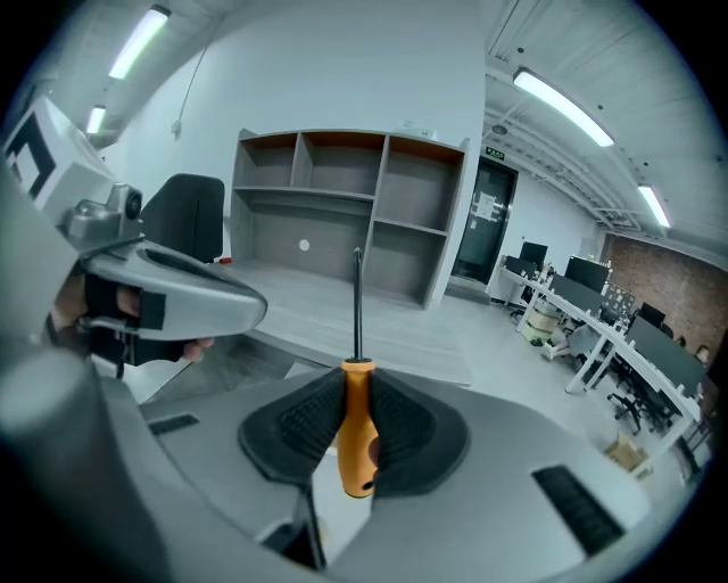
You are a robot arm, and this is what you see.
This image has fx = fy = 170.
Operator: What distance is the screwdriver seen at <357, 393> from the camera at in cm? A rough figure will do. Spell it out.
Robot: ten centimetres
Operator: The surface at <479, 220> is it farther from camera than the surface at <466, 157>? (Y/N)
Robot: Y
Operator: Depth reading at the surface at <350, 367> in cm? A rough figure will do. Spell it out.
Robot: eleven centimetres
